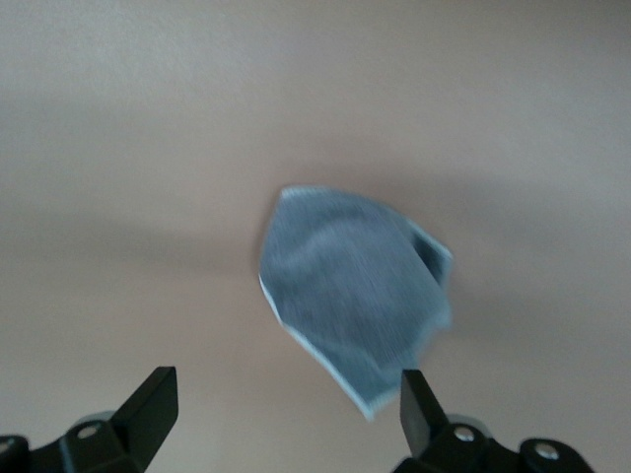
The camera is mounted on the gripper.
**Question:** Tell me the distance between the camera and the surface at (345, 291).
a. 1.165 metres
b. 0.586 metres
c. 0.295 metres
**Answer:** c

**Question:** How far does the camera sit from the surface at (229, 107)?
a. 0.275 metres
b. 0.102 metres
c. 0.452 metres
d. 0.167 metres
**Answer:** a

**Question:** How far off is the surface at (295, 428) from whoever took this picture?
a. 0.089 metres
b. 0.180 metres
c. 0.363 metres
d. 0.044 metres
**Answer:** c

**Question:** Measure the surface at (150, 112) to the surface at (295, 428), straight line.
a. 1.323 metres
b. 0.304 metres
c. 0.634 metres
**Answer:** b

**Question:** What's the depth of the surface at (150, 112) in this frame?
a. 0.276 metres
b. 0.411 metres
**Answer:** a

